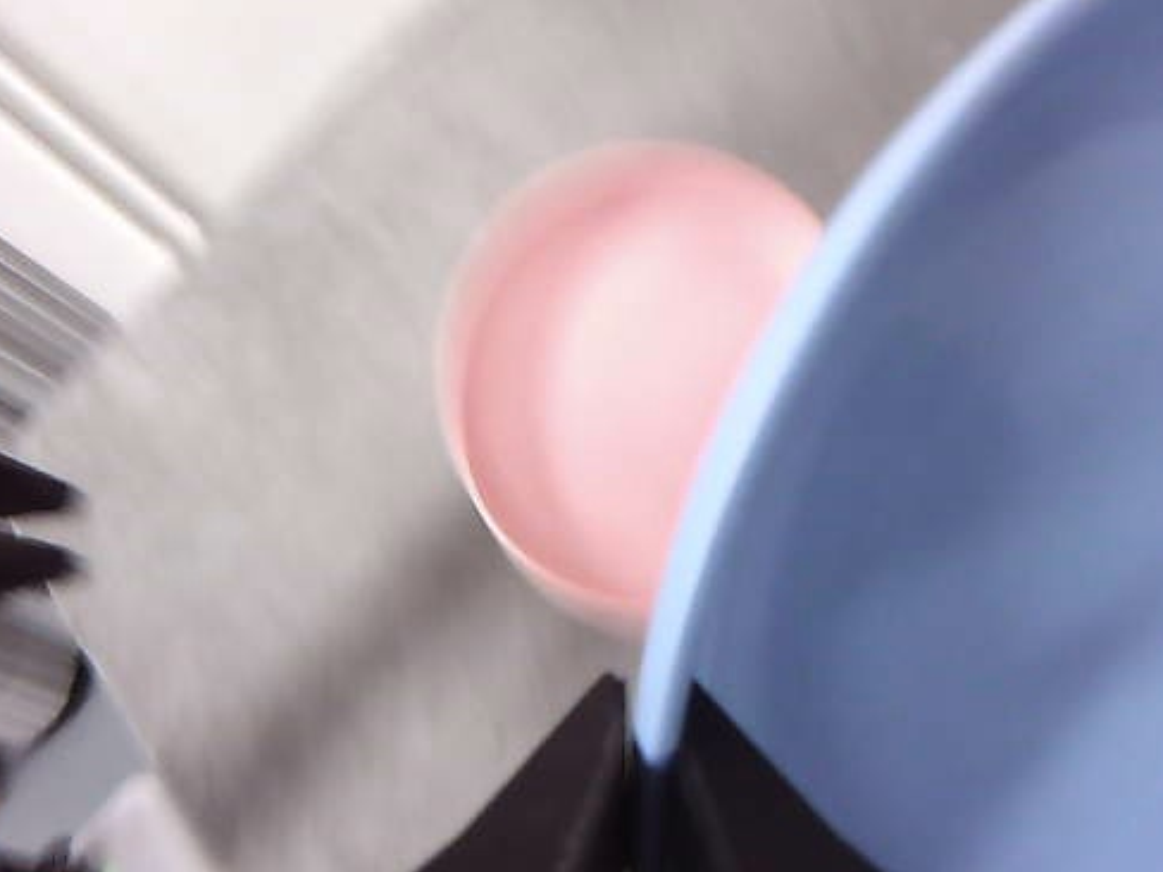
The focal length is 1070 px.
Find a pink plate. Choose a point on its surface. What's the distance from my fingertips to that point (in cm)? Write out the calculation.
Where the fingertips would meet: at (649, 709), depth ≈ 12.3 cm
Pink plate: at (618, 287), depth ≈ 48.9 cm
Ahead = object depth − fingertip depth = 48.9 − 12.3 = 36.6 cm
Right of the fingertips ≈ -1.1 cm
Down from the fingertips ≈ -10.5 cm
Distance = √(ahead² + right² + down²) = √(36.6² + (-1.1)² + (-10.5)²) = 38.1 cm
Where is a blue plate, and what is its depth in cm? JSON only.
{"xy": [1028, 572], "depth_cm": 15.8}
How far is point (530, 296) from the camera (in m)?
0.478
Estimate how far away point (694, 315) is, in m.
0.487
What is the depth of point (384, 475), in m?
0.645
